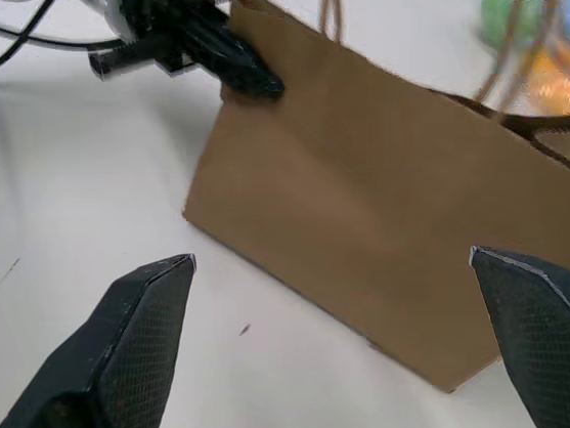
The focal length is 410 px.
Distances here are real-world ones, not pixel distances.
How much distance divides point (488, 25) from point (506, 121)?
0.364 meters

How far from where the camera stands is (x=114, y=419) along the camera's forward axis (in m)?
0.061

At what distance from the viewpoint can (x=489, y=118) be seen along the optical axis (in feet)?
0.553

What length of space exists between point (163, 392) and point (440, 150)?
0.152 m

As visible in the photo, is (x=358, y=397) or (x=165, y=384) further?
(x=358, y=397)

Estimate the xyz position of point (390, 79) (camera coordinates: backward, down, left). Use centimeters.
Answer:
(-18.2, -6.1, -4.8)

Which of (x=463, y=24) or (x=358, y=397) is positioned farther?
(x=463, y=24)

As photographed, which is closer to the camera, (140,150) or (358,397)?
(358,397)

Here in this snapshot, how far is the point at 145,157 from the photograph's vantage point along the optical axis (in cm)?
31.6

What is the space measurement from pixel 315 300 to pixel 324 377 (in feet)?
0.155

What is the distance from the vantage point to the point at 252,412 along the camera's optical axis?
219 millimetres

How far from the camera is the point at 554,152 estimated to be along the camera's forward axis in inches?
6.46

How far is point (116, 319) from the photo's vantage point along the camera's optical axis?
0.067 metres

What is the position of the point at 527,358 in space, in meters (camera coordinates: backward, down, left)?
(-0.077, 0.029, -0.048)

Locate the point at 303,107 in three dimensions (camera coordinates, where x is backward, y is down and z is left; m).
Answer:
(-0.210, -0.055, -0.010)

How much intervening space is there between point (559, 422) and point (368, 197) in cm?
14.9

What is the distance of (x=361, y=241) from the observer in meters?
0.222

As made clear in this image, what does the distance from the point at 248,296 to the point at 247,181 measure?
0.245 feet

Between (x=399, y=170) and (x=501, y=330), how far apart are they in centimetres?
11.8

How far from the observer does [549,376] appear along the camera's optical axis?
7.1 centimetres

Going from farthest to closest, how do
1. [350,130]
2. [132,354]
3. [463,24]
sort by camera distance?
[463,24] > [350,130] > [132,354]

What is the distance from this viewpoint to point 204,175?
0.853ft

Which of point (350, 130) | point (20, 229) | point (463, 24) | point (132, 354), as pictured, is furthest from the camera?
point (463, 24)
